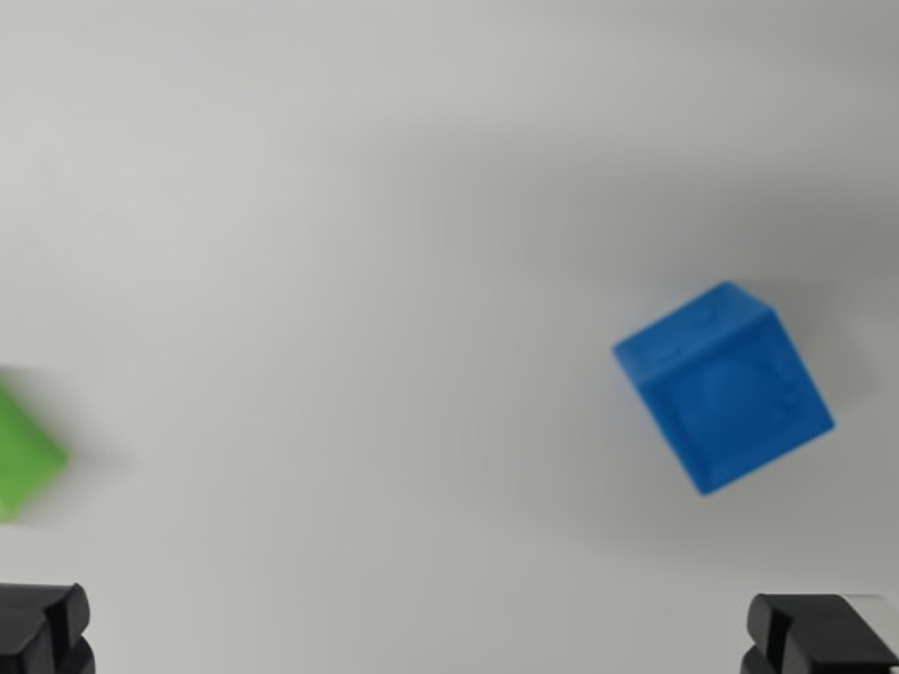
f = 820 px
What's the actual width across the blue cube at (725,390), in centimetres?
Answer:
5.4 cm
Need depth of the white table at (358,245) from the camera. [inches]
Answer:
13.3 in
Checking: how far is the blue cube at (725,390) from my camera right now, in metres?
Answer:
0.302 m
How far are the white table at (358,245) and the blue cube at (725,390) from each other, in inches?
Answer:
6.0 in
